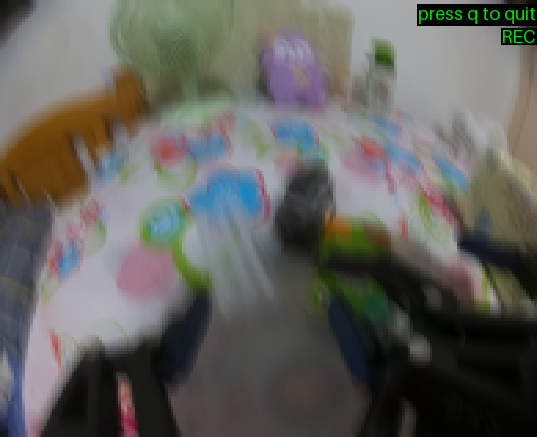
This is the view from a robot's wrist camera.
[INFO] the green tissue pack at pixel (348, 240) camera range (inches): 5.6
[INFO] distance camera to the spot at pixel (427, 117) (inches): 24.3
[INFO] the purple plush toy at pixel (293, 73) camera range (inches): 15.8
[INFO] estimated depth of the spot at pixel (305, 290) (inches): 5.8
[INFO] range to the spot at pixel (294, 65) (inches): 15.6
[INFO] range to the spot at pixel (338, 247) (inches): 5.5
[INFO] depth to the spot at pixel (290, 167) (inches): 10.1
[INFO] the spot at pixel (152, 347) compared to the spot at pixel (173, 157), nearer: spot at pixel (152, 347)
